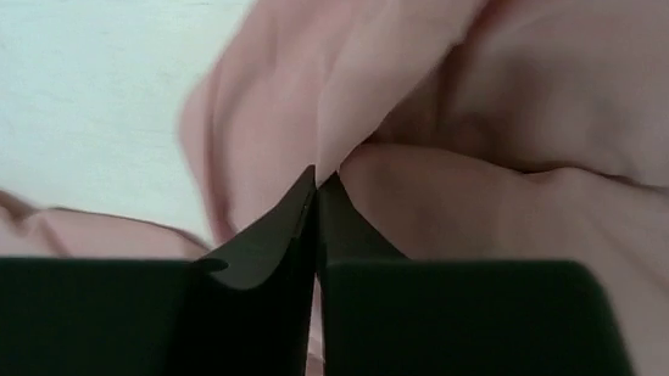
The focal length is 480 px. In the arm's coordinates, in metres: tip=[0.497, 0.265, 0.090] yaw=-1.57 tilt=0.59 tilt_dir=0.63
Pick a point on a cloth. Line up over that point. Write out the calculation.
Cloth: pixel (501, 50)
Going straight down, the gripper lands at: (320, 172)
Offset right in the image ≈ 0.046 m
Offset up in the image ≈ 0.030 m
Image right, in the arm's axes = (cos(yaw), sin(yaw)) = (cos(-1.57), sin(-1.57)) = (0.001, -1.000)
Image up, in the arm's axes = (-sin(yaw), cos(yaw)) = (1.000, 0.001)
Move = offset right × image right + offset up × image up = 0.046 × (0.001, -1.000) + 0.030 × (1.000, 0.001) = (0.030, -0.046) m
New position = tip + move = (0.497, 0.265) + (0.030, -0.046) = (0.527, 0.219) m
Distance to move = √(0.030² + (-0.046)²) = 0.055 m
Lined up before moving (within 0.02 m)? 0.055 ≥ 0.02, so no
